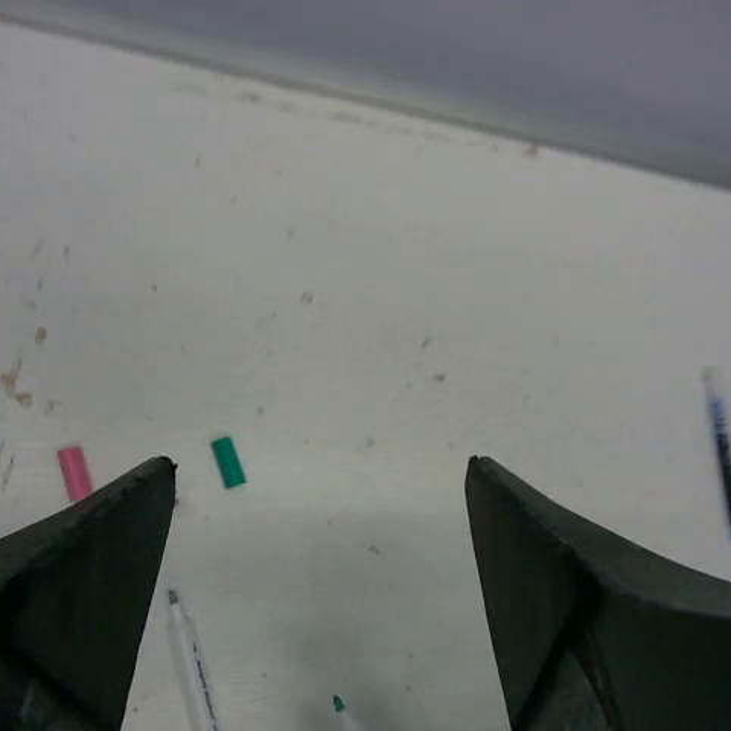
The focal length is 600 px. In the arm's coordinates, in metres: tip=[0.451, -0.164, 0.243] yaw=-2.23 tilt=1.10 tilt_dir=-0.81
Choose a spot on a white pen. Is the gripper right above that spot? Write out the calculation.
White pen: at (194, 678)
Going straight down, the gripper lands at: (233, 496)
Offset right in the picture ≈ -0.016 m
Offset up in the picture ≈ -0.101 m
Picture right, in the arm's axes = (cos(yaw), sin(yaw)) = (cos(-2.23), sin(-2.23)) = (-0.612, -0.790)
Picture up, in the arm's axes = (-sin(yaw), cos(yaw)) = (0.790, -0.612)
Move = offset right * picture right + offset up * picture up = -0.016 * (-0.612, -0.790) + (-0.101) * (0.790, -0.612) = (-0.070, 0.074) m
Goal = tip + move = (0.451, -0.164) + (-0.070, 0.074) = (0.381, -0.090) m
Distance to move = sqrt((-0.070)^2 + 0.074^2) = 0.102 m
Lined up (within 0.02 m)? 0.102 >= 0.02, so no
